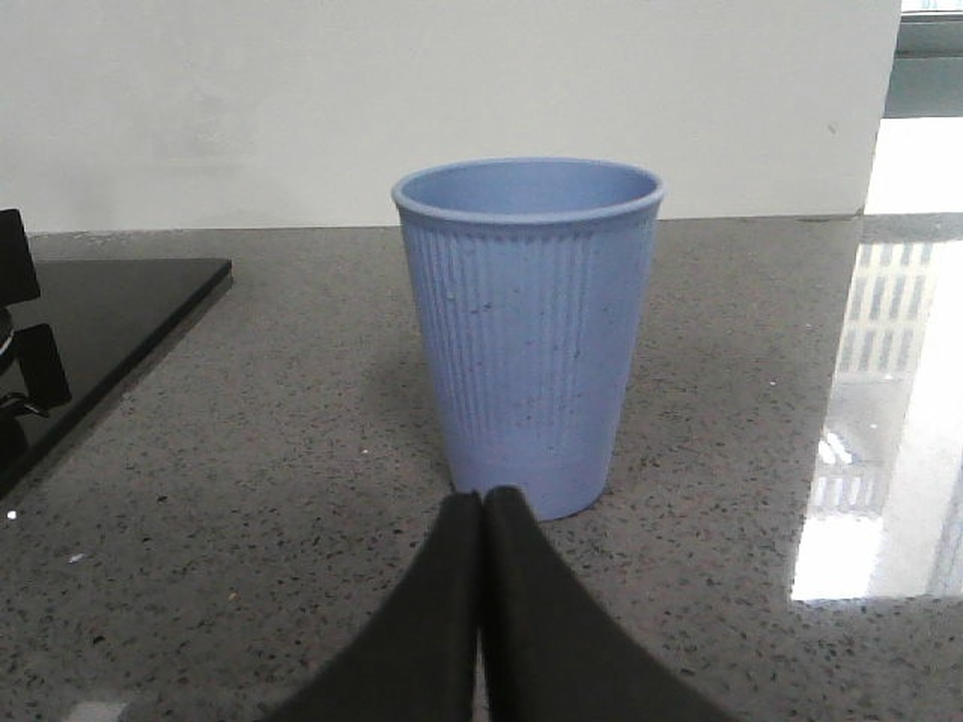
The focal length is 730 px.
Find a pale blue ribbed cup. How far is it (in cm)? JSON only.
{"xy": [527, 331], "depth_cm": 20.2}
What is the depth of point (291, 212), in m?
0.562
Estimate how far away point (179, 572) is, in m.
0.224
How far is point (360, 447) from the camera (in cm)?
28.3
